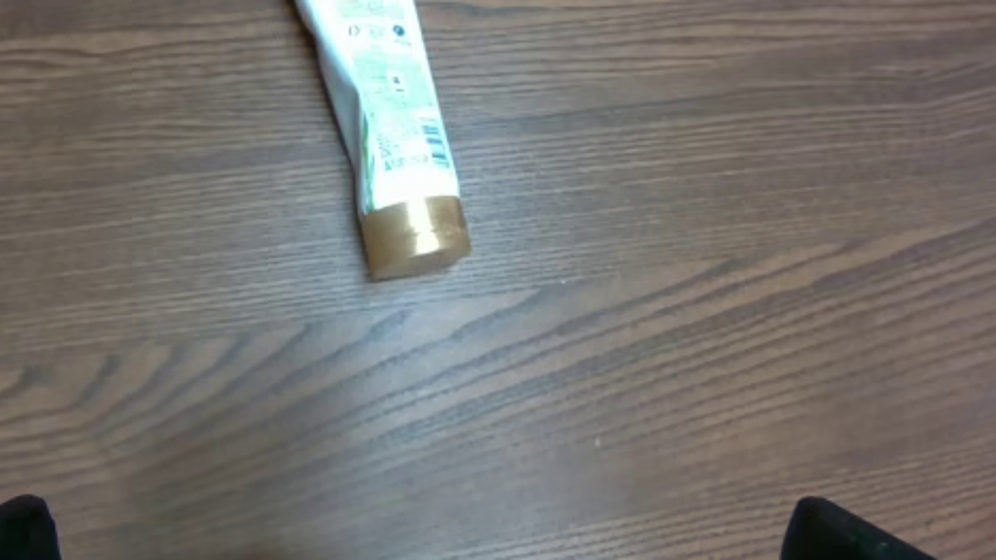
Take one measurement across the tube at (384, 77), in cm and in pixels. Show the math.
Actual size: about 4.7 cm
Endpoints: (331, 94), (426, 64)
Apparent size = sqrt((426 - 331)^2 + (94 - 64)^2) = 100 px
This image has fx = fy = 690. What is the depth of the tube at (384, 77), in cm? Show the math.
Depth = focal length * actual size / apparent size = 690 * 4.7 / 100 = 32.4 cm
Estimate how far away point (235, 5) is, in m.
0.35
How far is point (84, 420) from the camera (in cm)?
32.7
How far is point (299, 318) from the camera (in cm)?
34.2
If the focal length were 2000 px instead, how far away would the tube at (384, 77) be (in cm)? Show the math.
Depth = focal length * actual size / apparent size = 2000 * 4.7 / 100 = 94.0 cm
